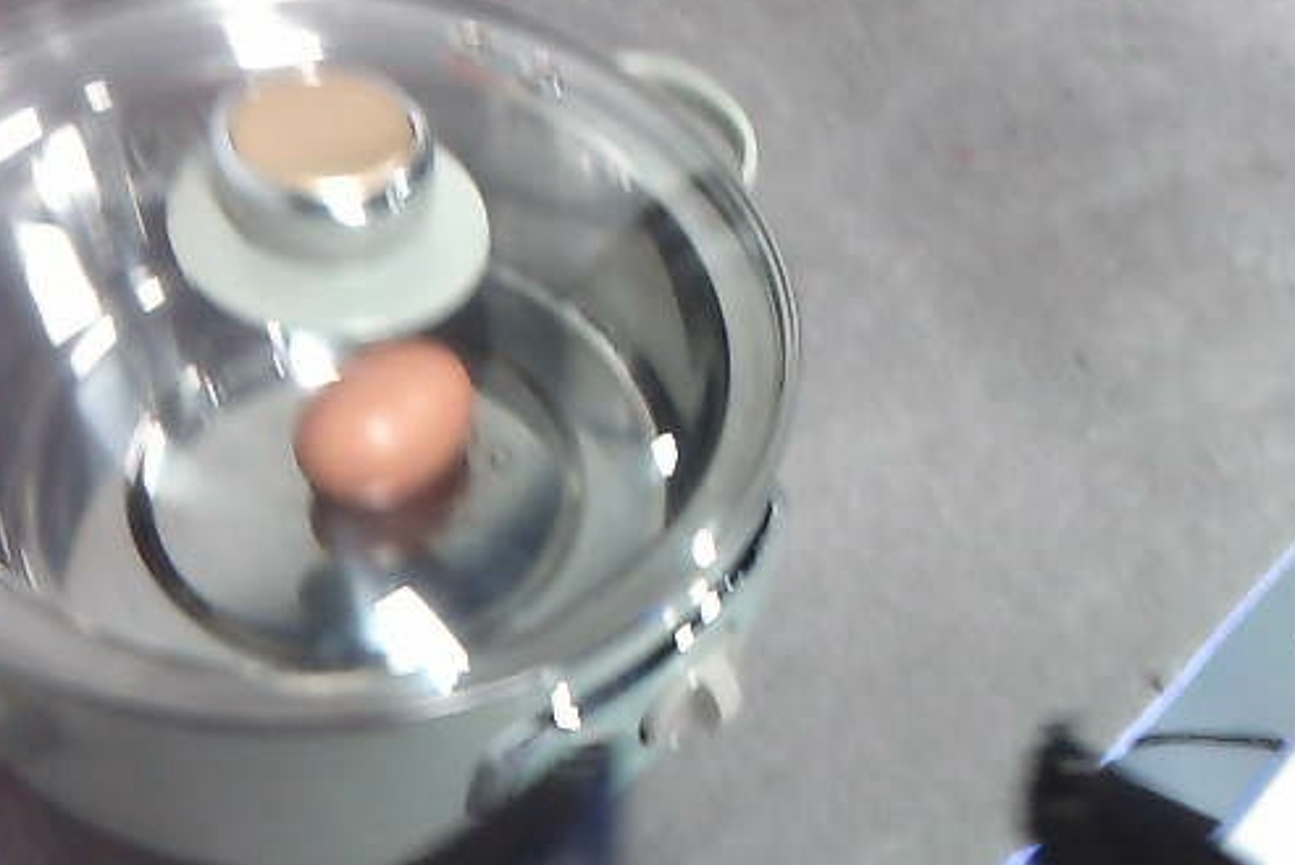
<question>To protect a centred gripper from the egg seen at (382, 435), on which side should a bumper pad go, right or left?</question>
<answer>left</answer>
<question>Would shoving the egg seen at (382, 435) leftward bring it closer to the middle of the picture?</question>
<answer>no</answer>
